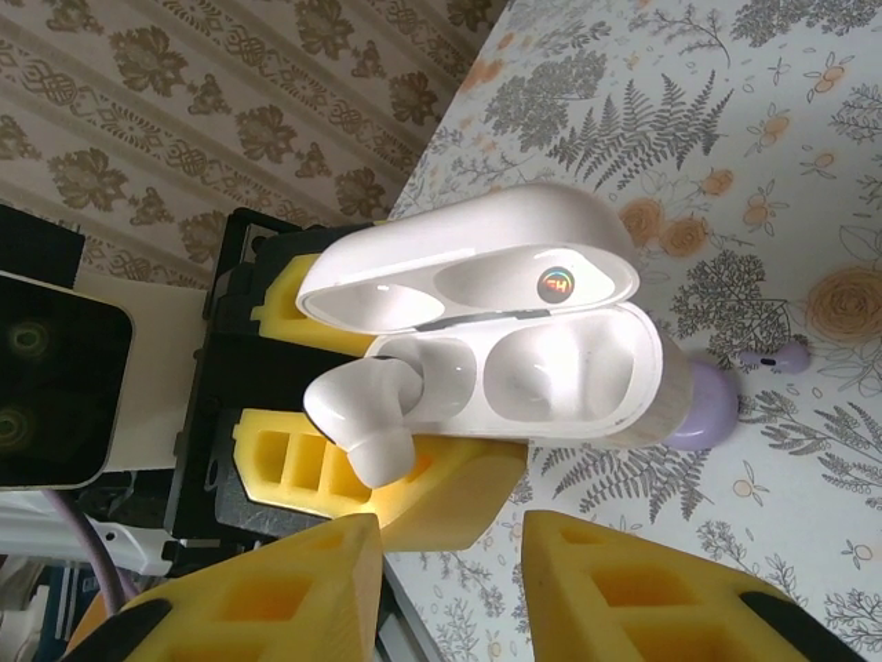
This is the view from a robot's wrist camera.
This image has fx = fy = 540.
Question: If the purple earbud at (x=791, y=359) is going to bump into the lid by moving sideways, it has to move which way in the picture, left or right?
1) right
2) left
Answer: 2

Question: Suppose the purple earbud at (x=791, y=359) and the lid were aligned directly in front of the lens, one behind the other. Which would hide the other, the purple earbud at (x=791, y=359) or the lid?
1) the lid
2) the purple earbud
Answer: 1

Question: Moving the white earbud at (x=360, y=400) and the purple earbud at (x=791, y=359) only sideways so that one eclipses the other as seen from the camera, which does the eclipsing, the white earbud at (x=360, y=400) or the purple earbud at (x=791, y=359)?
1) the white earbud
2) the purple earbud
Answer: 1

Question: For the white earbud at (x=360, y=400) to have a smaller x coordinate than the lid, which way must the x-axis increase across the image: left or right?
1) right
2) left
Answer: 1

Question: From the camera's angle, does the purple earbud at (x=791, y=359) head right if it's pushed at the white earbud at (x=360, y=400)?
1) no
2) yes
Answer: 1

